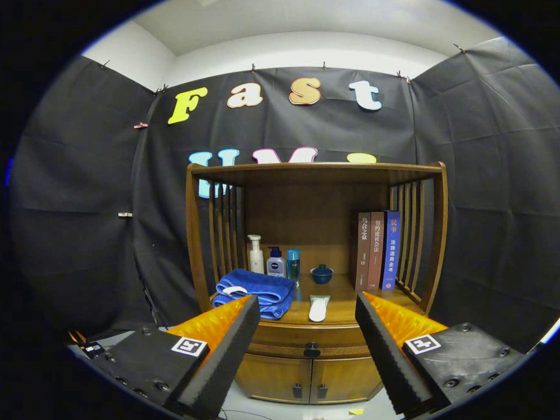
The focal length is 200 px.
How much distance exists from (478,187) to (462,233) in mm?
262

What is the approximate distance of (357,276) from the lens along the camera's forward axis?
1.772 feet

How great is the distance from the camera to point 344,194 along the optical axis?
70.3cm

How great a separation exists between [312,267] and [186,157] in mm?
1011

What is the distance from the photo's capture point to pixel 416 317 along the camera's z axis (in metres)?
0.081

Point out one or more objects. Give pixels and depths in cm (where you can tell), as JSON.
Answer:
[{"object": "wooden cabinet", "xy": [312, 275]}, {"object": "countertop", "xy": [340, 303], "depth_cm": 47.1}]

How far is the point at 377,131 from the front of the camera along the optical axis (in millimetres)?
1000

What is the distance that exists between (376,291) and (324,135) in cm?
91.1

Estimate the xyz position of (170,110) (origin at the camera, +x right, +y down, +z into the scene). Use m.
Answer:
(-0.841, -0.830, 1.184)

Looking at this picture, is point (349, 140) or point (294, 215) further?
point (349, 140)

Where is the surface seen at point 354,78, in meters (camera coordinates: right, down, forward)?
(0.473, -1.058, 1.066)

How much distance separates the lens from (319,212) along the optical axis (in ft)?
2.358

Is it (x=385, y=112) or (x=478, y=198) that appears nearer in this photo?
(x=478, y=198)

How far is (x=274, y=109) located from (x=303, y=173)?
2.860 feet

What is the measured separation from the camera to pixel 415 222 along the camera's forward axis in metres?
0.460

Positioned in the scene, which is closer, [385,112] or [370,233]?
[370,233]

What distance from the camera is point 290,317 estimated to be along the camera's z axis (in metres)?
0.417

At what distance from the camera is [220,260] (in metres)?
0.561
